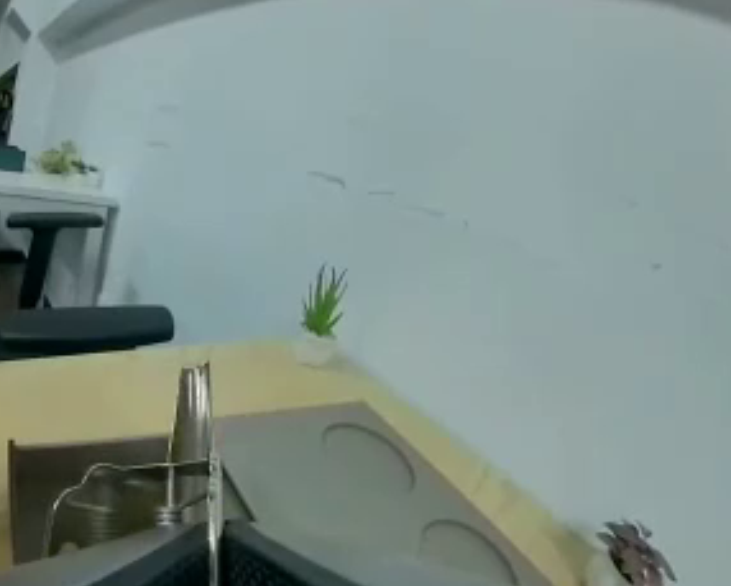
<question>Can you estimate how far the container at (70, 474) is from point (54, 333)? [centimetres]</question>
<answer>About 27.2 cm apart.</answer>
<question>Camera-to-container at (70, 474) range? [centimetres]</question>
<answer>It's 17.8 cm away.</answer>
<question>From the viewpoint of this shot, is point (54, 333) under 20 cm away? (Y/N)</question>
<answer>N</answer>
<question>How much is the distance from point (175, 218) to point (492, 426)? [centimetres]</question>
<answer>That's roughly 83.9 cm.</answer>
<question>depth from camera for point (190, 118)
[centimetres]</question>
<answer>Roughly 87.5 cm from the viewpoint.</answer>
